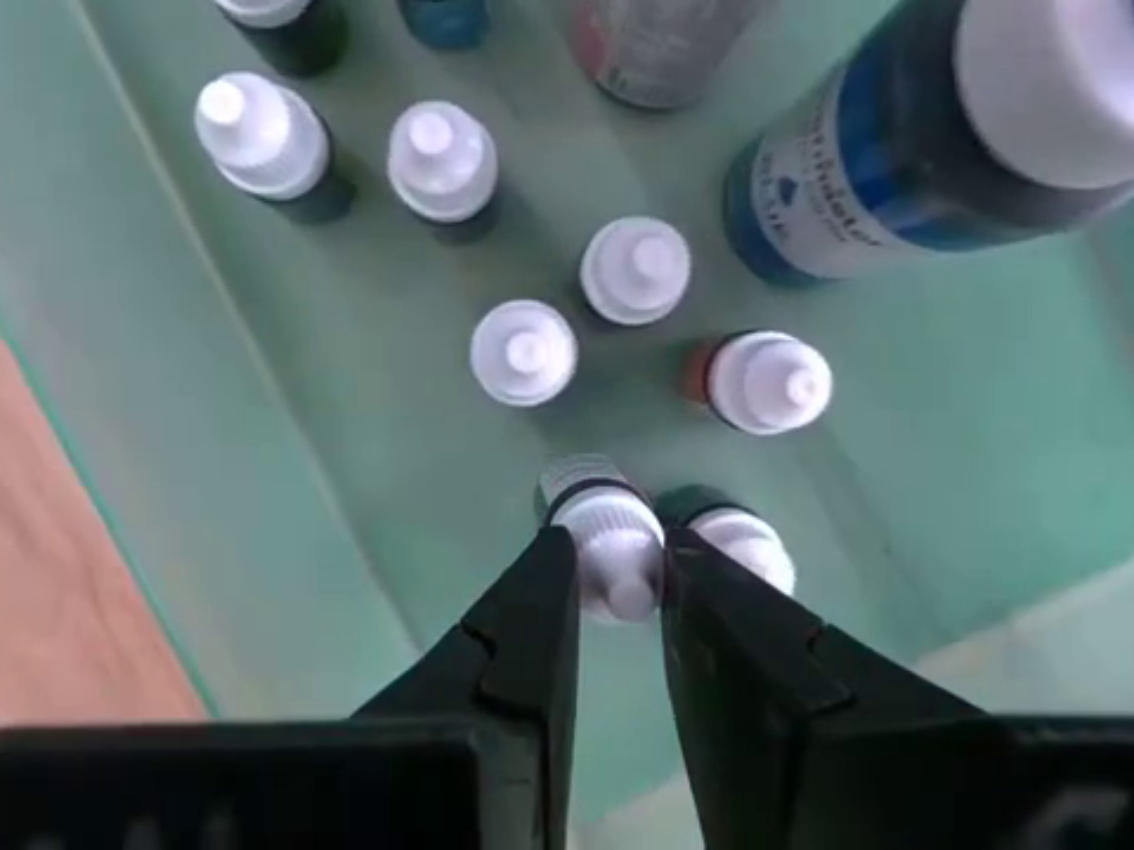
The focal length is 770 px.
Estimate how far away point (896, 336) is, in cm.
17.2
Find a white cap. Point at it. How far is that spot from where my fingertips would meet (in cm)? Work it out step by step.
Where the fingertips would meet: pixel (626, 560), depth ≈ 10.9 cm
White cap: pixel (636, 263), depth ≈ 13.2 cm
Forward = object depth − fingertip depth = 13.2 − 10.9 = 2.3 cm
Right of the fingertips ≈ 0.4 cm
Down from the fingertips ≈ -4.7 cm
Straight-line distance = √(forward² + right² + down²) = √(2.3² + 0.4² + (-4.7)²) = 5.2 cm
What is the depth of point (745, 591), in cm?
8.2
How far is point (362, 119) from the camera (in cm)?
16.4
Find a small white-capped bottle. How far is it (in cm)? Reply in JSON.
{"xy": [594, 504], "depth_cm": 12.0}
